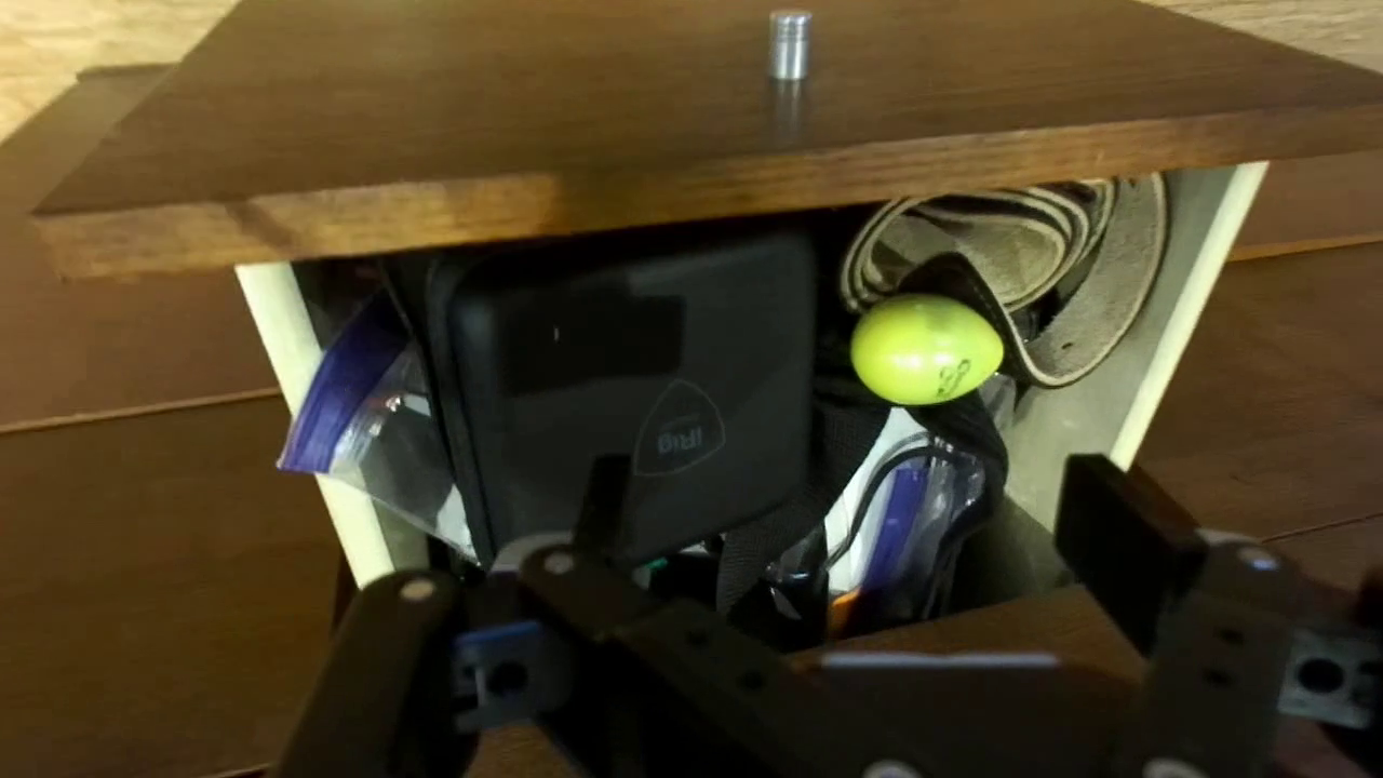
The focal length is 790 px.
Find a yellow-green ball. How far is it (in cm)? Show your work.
Pixel: (924, 344)
Edge pixels: (851, 349), (1003, 349)
Apparent size = 1003 − 851 = 152 px
Physical size ≈ 5.1 cm
Depth = focal length × physical size / apparent size = 790 × 5.1 / 152 = 26.5 cm
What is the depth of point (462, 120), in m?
0.195
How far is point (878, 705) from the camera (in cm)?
8.7
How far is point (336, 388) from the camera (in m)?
0.201
